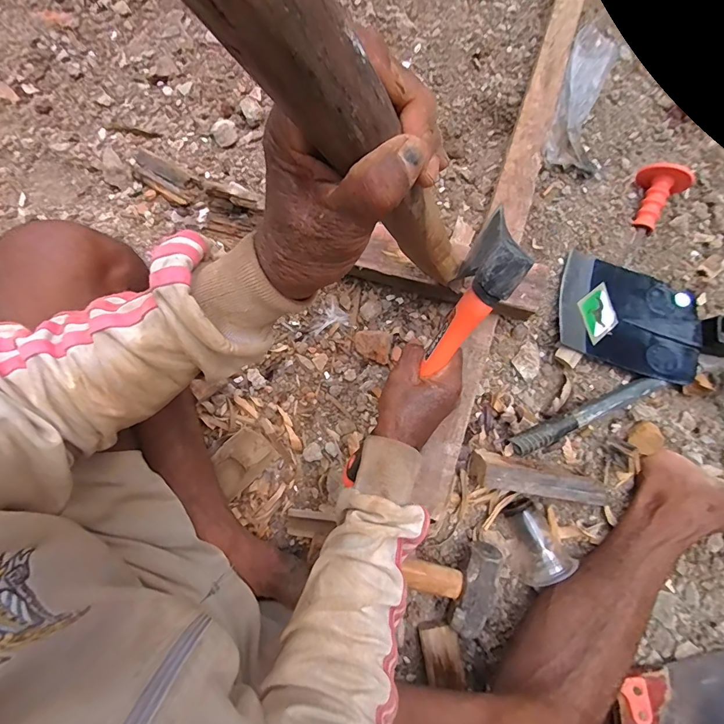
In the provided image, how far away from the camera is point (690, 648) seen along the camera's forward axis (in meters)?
0.53

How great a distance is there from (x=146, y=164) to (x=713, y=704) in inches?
41.49

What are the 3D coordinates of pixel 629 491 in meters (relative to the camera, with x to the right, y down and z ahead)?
(0.378, 0.183, 0.575)

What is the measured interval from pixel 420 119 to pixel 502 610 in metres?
0.61

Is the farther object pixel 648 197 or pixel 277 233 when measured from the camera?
pixel 648 197

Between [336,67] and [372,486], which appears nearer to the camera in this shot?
[336,67]

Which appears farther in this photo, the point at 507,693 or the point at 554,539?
the point at 554,539

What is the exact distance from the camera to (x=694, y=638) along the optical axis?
537 mm

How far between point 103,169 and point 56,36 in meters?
0.27

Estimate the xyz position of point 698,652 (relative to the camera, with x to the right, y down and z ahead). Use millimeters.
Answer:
(436, 377, 527)

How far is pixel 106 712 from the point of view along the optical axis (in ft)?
0.58

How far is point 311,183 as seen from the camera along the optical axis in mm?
201

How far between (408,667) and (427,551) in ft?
0.49

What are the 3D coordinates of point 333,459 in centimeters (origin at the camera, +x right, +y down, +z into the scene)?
(-4.1, 13.9, 57.9)

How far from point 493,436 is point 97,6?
0.94 metres

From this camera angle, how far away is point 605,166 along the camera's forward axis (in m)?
0.67

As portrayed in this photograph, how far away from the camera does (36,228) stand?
1.143 feet

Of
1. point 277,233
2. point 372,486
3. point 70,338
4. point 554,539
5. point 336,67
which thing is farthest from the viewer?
point 554,539

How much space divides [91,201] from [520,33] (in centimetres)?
77.2

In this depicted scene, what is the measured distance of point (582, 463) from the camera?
1.929 ft

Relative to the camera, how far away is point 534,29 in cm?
71.9

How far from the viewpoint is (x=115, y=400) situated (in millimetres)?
283

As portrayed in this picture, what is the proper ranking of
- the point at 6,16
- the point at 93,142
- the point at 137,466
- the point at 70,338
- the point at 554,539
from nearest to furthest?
1. the point at 70,338
2. the point at 137,466
3. the point at 554,539
4. the point at 93,142
5. the point at 6,16
